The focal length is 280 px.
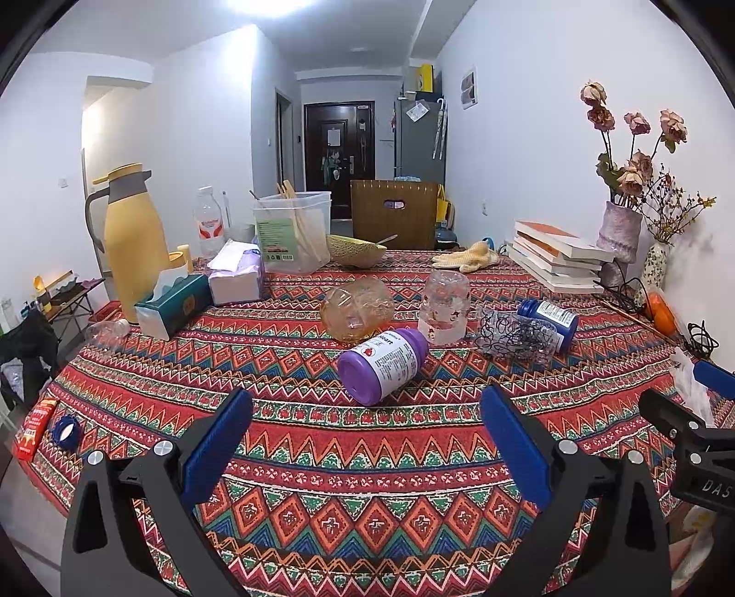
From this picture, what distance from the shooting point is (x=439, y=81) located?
95.06 inches

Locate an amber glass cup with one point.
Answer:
(356,315)

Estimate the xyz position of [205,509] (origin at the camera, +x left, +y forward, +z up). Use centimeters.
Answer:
(13.9, 17.1, -17.6)

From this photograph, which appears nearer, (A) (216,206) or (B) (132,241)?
(B) (132,241)

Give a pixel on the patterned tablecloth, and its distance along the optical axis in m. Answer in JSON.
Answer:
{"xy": [368, 482], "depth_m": 0.213}

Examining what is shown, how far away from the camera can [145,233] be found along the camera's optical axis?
1.302 feet

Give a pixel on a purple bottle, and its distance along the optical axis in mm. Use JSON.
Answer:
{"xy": [384, 365], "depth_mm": 275}

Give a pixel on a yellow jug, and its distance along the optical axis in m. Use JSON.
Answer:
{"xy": [133, 239], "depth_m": 0.378}

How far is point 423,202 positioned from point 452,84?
207.8cm

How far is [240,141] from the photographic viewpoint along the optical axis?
2185 millimetres

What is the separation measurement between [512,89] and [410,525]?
1.914 m

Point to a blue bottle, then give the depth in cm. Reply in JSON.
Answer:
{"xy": [549, 317], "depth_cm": 34.9}

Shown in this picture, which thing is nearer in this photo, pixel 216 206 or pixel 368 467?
pixel 368 467

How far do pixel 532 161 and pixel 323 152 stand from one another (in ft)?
12.768

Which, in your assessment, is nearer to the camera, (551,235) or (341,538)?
(341,538)

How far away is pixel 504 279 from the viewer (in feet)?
1.986

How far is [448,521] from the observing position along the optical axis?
0.174 metres

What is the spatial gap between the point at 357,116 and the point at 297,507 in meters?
4.982

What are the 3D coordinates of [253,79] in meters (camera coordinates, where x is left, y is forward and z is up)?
(1.094, 1.926, 2.255)

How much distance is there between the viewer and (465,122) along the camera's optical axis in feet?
6.489

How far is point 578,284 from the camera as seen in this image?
0.541m

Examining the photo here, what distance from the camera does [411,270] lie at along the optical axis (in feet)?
2.125
